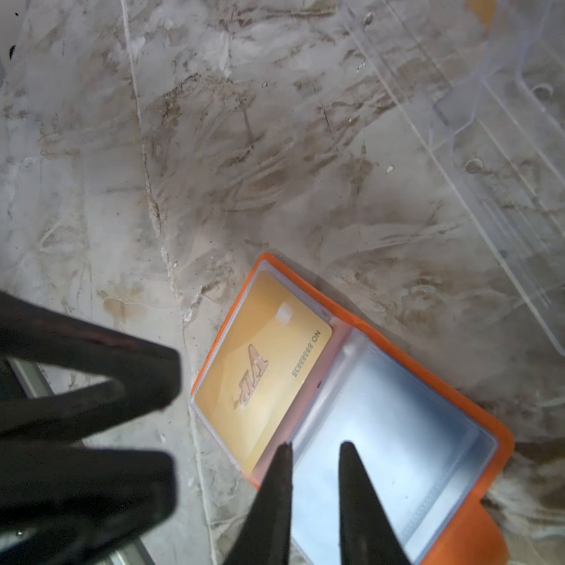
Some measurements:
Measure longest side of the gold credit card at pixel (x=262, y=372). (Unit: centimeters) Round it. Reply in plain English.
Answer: Tip to tip, the gold credit card at pixel (x=262, y=372) measures about 8 cm.
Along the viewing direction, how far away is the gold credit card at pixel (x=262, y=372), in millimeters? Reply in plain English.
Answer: The gold credit card at pixel (x=262, y=372) lies at roughly 166 mm from the camera.
